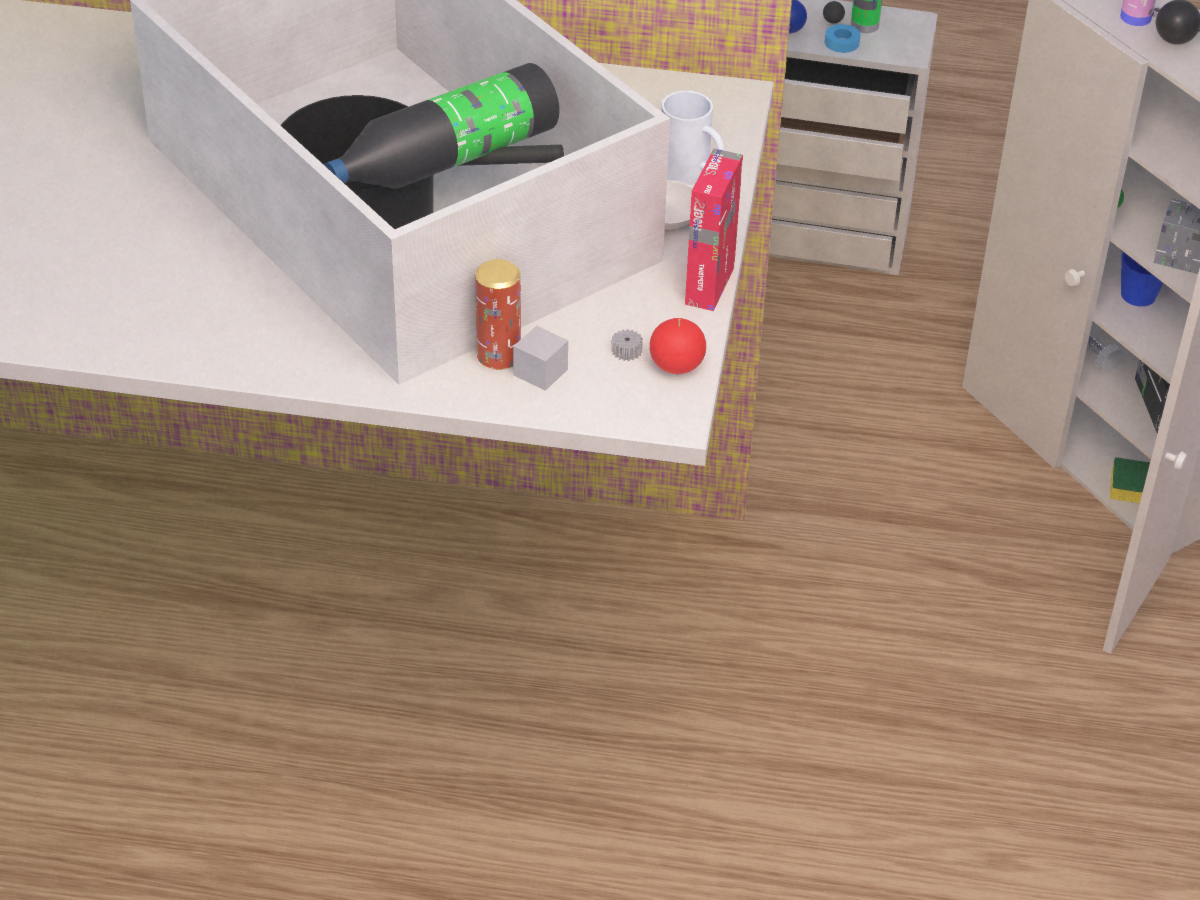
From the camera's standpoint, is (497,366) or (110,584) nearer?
(497,366)

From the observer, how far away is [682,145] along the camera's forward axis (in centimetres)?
303.4

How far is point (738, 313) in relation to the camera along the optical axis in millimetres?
3652

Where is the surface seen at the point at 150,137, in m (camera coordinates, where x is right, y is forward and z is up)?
(-0.598, 3.113, 0.416)

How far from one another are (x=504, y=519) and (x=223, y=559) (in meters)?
0.47

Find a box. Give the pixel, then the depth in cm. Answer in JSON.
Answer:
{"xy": [713, 229], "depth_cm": 280.4}

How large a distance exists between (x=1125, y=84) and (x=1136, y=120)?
0.15 m

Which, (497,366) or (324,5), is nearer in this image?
(497,366)

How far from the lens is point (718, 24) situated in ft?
10.82

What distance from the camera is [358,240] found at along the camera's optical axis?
106.41 inches

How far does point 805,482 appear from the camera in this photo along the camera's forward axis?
13.228 ft

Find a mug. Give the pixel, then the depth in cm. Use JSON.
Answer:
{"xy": [689, 134], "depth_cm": 302.1}

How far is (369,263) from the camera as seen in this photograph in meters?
2.70

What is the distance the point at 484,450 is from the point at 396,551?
227mm

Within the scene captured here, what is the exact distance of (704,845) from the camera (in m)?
3.47

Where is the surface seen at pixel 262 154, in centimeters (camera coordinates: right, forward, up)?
(-40.8, 282.8, 35.7)

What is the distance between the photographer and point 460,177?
3073mm

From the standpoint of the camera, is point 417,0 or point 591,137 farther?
point 417,0

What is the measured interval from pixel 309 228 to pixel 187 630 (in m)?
1.15
